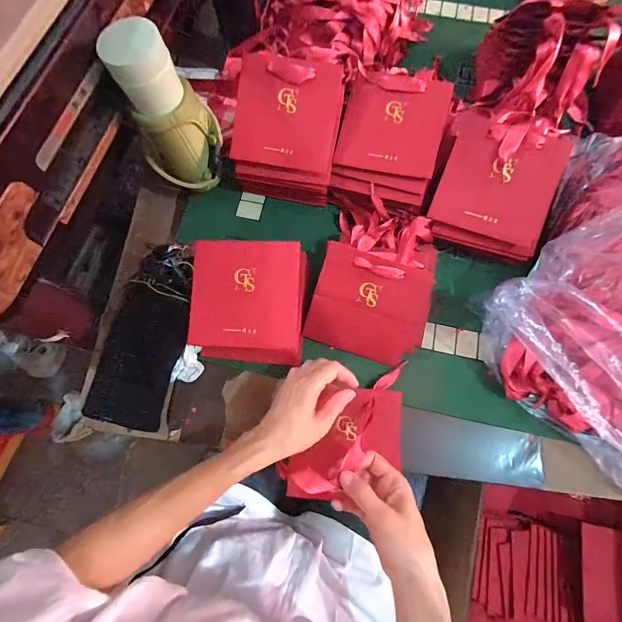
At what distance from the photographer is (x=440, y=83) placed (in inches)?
18.89

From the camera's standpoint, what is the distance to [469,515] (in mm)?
499

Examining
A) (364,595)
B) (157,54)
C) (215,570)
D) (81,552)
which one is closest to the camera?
(81,552)

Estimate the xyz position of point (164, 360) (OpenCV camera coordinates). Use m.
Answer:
(-0.203, 0.068, 0.476)

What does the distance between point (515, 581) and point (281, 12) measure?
106.1cm

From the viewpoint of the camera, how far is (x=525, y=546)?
60.8cm

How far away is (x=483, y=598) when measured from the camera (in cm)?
60.2

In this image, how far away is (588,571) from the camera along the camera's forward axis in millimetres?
577

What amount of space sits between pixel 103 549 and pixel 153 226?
16.53 inches

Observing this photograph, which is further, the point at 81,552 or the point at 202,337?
the point at 202,337

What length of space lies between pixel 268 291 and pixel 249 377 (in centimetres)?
12.7

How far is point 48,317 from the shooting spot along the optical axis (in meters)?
0.828

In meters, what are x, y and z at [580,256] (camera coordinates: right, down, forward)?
(0.334, -0.067, 0.427)

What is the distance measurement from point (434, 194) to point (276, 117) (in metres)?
0.244

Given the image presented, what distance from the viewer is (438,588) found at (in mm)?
316

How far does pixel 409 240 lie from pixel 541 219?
0.582ft

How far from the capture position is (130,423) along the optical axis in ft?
1.511

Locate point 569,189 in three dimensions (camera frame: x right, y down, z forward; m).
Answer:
(0.386, -0.180, 0.514)

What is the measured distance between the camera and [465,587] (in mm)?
473

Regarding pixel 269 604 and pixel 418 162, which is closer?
pixel 269 604

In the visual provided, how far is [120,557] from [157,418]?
177mm

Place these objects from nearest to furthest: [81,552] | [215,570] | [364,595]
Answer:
[81,552], [215,570], [364,595]

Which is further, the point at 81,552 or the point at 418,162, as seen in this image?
the point at 418,162
